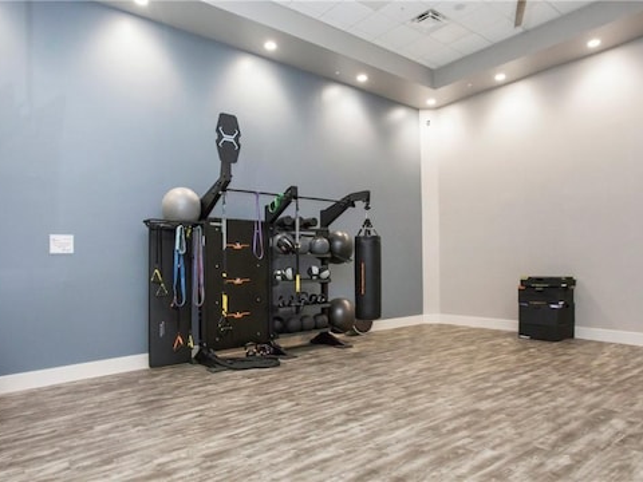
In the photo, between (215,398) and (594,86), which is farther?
(594,86)

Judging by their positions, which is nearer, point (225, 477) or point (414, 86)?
point (225, 477)

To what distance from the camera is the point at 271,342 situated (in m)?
5.33

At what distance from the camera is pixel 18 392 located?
395cm

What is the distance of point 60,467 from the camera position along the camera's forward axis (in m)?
2.44

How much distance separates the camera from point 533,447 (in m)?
2.61

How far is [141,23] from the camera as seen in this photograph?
4.97 meters

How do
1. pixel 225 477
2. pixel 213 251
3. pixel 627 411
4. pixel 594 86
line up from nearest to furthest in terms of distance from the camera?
pixel 225 477 → pixel 627 411 → pixel 213 251 → pixel 594 86

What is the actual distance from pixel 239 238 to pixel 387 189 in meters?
3.19

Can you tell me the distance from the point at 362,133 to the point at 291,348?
3.61m

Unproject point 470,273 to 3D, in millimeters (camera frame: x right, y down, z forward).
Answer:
(2518, 552, 7477)

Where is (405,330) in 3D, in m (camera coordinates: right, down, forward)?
(1.35, 1.43, 7.13)

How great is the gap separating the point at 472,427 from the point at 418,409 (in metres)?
0.47

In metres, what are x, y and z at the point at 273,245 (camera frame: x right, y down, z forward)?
(-0.59, 0.06, 5.48)

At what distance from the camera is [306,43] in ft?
18.6

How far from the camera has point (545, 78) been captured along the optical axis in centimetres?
665

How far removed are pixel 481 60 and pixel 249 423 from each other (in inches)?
240

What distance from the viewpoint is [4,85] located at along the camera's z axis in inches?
164

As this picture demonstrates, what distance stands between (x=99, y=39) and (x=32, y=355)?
325cm

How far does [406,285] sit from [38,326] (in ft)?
17.5

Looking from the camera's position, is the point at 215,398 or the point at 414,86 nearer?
the point at 215,398

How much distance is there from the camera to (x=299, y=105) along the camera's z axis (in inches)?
251

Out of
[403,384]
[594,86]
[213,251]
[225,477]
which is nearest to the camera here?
[225,477]
